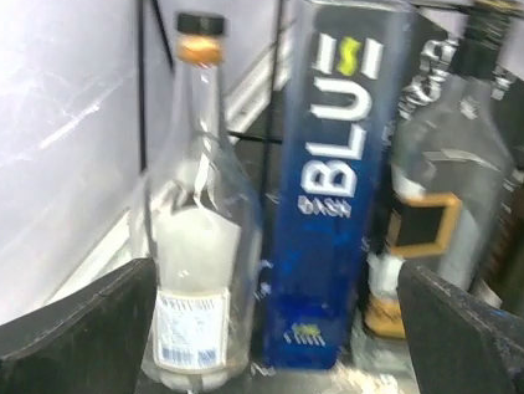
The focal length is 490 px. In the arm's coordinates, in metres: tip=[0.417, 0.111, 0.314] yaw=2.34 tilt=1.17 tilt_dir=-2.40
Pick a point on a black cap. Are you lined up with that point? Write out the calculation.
Black cap: at (190, 22)
Where the gripper would land if lowered vertically: (256, 332)
Offset right in the image ≈ -0.045 m
Offset up in the image ≈ 0.151 m
Image right, in the arm's axes = (cos(yaw), sin(yaw)) = (cos(2.34), sin(2.34)) = (-0.696, 0.718)
Image up, in the arm's axes = (-sin(yaw), cos(yaw)) = (-0.718, -0.696)
Move = offset right · image right + offset up · image up = -0.045 · (-0.696, 0.718) + 0.151 · (-0.718, -0.696) = (-0.077, -0.137) m
New position = tip + move = (0.417, 0.111) + (-0.077, -0.137) = (0.340, -0.026) m
Distance to move = √((-0.077)² + (-0.137)²) = 0.157 m
Lined up (within 0.02 m)? 0.157 ≥ 0.02, so no
